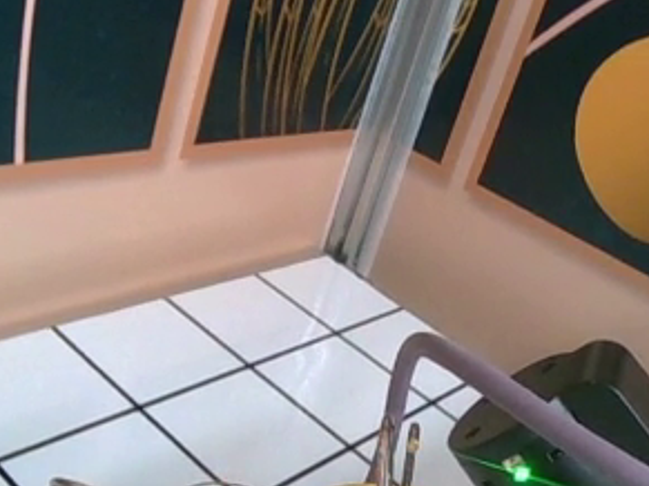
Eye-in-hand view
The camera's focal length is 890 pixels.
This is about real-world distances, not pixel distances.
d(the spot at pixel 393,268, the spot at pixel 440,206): 3.5 in
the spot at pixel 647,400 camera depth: 11.6 in
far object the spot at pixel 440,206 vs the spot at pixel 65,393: the spot at pixel 440,206
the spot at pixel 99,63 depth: 22.9 in
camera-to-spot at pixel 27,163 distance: 22.8 in
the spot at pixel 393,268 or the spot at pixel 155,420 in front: the spot at pixel 155,420
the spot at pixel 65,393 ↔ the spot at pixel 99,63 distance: 8.4 in
